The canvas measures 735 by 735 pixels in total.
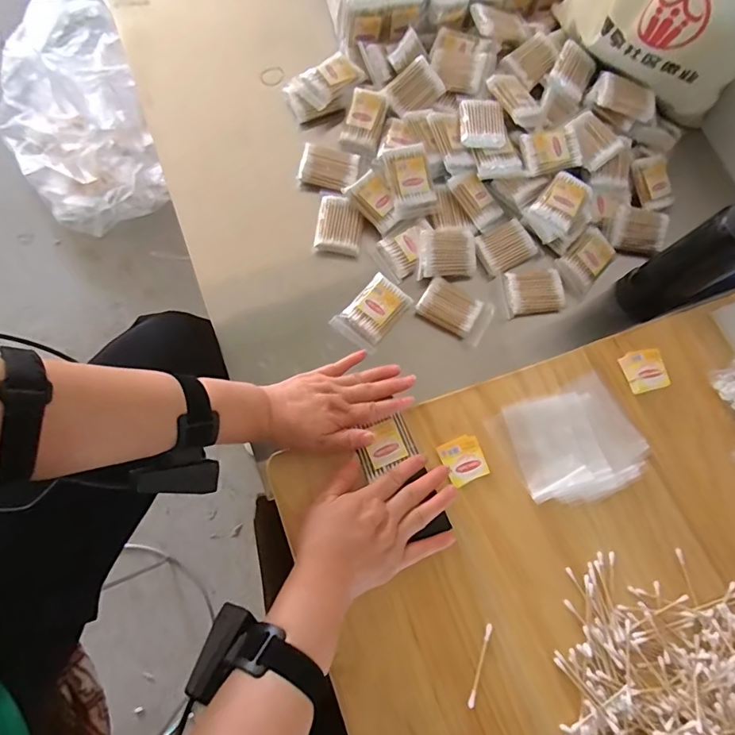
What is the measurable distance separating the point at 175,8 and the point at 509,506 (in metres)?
0.827

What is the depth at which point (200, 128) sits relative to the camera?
0.669 m

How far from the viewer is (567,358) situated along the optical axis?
0.548 meters

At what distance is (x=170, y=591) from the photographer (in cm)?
90.1

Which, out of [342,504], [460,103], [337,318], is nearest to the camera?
[342,504]

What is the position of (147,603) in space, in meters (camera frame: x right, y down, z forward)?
(-0.415, 0.445, 0.890)

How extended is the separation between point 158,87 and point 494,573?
0.751m

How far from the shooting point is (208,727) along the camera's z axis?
1.055 ft

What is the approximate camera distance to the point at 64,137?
1.032 meters

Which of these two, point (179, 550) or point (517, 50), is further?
point (179, 550)

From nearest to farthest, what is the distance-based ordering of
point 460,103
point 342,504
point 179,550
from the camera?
point 342,504
point 460,103
point 179,550

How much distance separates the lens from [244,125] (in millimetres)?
678

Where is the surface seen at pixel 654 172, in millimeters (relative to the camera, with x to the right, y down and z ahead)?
(399, -271, 655)

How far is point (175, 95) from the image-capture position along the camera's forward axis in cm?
66.4

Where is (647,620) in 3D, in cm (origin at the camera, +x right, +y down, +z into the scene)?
(27.7, 25.0, 46.7)

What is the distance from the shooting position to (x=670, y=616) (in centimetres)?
47.3

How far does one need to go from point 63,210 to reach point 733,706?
1.326 metres

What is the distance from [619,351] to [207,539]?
79.7 cm

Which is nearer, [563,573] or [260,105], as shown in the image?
[563,573]

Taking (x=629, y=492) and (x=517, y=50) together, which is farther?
(x=517, y=50)

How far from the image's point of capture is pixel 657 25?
1.897ft

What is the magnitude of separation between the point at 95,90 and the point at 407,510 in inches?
36.34

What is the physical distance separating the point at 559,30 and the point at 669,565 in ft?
2.398
